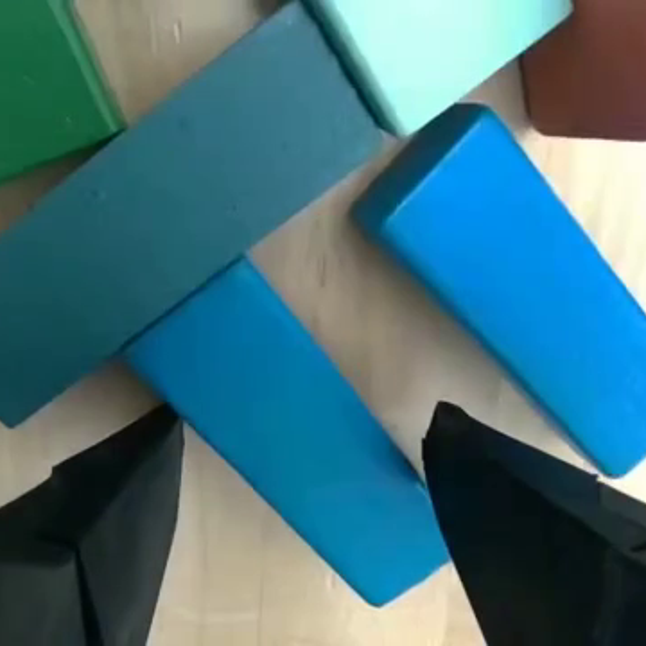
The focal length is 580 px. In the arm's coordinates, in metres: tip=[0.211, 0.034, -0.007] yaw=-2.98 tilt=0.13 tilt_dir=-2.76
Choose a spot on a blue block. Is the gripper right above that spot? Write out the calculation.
Blue block: at (280, 431)
Where the gripper would land: (312, 425)
Error right in the image ≈ -0.007 m
Error up in the image ≈ 0.004 m
Image right, in the arm's axes = (cos(yaw), sin(yaw)) = (cos(-2.98), sin(-2.98)) = (-0.987, -0.161)
Image up, in the arm's axes = (-sin(yaw), cos(yaw)) = (0.161, -0.987)
Move = error right × image right + error up × image up = -0.007 × (-0.987, -0.161) + 0.004 × (0.161, -0.987) = (0.008, -0.003) m
Goal = tip + move = (0.211, 0.034) + (0.008, -0.003) = (0.219, 0.031) m
Length of the move = √(0.008² + (-0.003)²) = 0.009 m
Lined up (within 0.02 m)? 0.009 < 0.02, so yes
